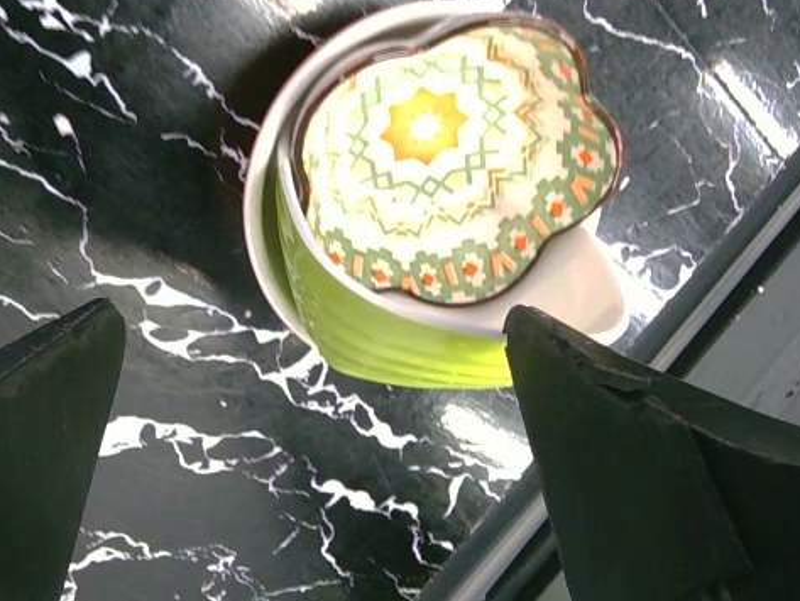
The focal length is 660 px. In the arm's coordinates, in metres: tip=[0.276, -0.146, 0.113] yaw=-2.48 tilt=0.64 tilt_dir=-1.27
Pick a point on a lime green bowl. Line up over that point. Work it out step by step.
Lime green bowl: at (366, 332)
Where the gripper would land: (297, 282)
Error right in the image ≈ 0.016 m
Error up in the image ≈ -0.011 m
Image right, in the arm's axes = (cos(yaw), sin(yaw)) = (cos(-2.48), sin(-2.48)) = (-0.789, -0.614)
Image up, in the arm's axes = (-sin(yaw), cos(yaw)) = (0.614, -0.789)
Move = error right × image right + error up × image up = 0.016 × (-0.789, -0.614) + (-0.011) × (0.614, -0.789) = (-0.019, -0.001) m
Target = tip + move = (0.276, -0.146) + (-0.019, -0.001) = (0.257, -0.147) m
Length of the move = √((-0.019)² + (-0.001)²) = 0.019 m
Lined up to begin with (within 0.02 m)? 0.019 < 0.02, so yes
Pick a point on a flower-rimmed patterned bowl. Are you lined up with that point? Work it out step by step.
Flower-rimmed patterned bowl: at (459, 163)
Where the gripper would land: (297, 282)
Error right in the image ≈ 0.067 m
Error up in the image ≈ 0.020 m
Image right, in the arm's axes = (cos(yaw), sin(yaw)) = (cos(-2.48), sin(-2.48)) = (-0.789, -0.614)
Image up, in the arm's axes = (-sin(yaw), cos(yaw)) = (0.614, -0.789)
Move = error right × image right + error up × image up = 0.067 × (-0.789, -0.614) + 0.020 × (0.614, -0.789) = (-0.041, -0.057) m
Target = tip + move = (0.276, -0.146) + (-0.041, -0.057) = (0.235, -0.203) m
Length of the move = √((-0.041)² + (-0.057)²) = 0.070 m
Lined up (within 0.02 m)? 0.070 ≥ 0.02, so no
